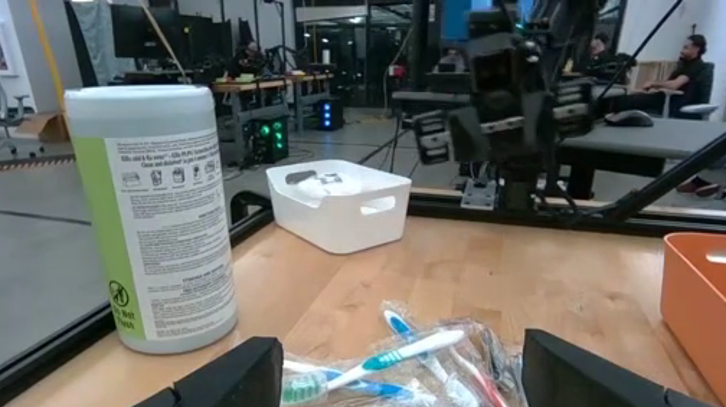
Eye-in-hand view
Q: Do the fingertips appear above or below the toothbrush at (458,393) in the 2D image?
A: above
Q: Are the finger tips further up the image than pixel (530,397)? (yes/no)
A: yes
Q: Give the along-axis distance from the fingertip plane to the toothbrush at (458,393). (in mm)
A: 184 mm
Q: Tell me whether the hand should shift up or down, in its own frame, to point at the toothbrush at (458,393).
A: down
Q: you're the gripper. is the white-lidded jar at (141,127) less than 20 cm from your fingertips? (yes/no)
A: no
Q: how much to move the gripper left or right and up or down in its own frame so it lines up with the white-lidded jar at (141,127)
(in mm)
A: left: 162 mm / up: 34 mm
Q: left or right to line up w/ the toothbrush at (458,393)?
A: right
